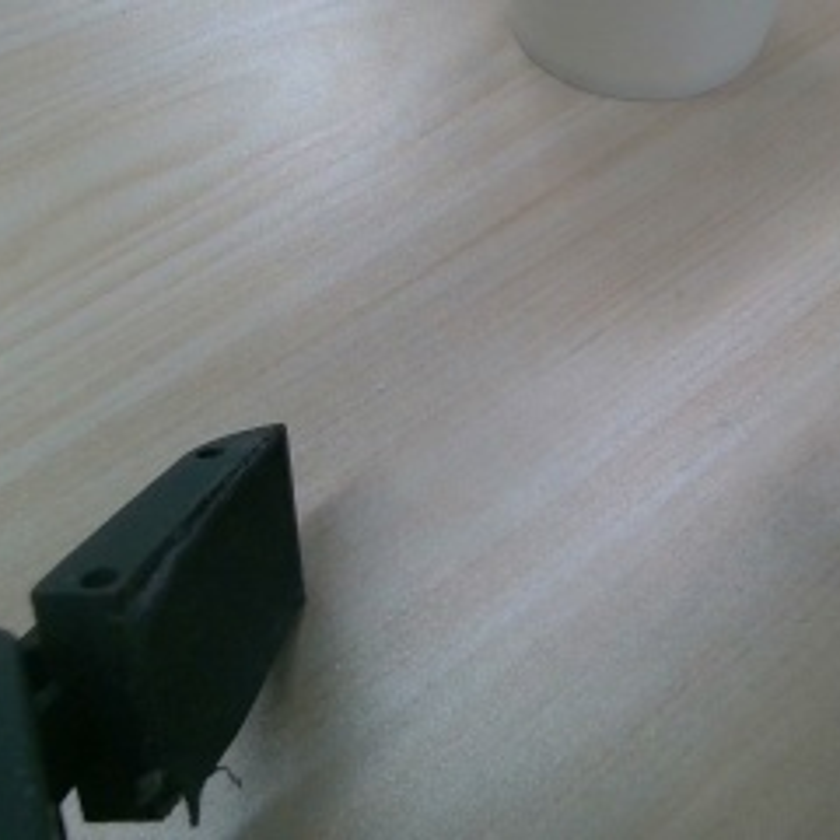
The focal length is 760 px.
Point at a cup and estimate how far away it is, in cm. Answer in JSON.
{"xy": [642, 36], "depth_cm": 14.9}
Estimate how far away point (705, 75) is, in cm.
15.4
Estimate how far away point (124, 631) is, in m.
0.059
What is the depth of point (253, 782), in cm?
9.8
